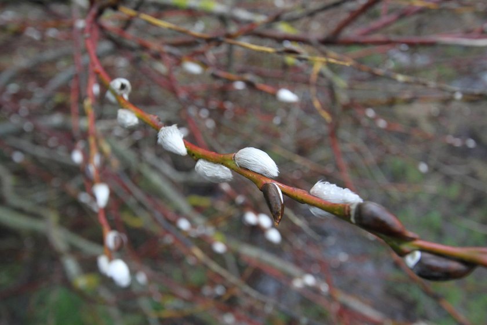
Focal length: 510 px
The range from the camera to the spot at pixel (440, 272) is 130 mm.
The distance from the camera to the dark brown bud sheath at (438, 267) is 130 mm.
The distance from the camera to the white fuzzy catkin at (332, 196) is 137 mm.
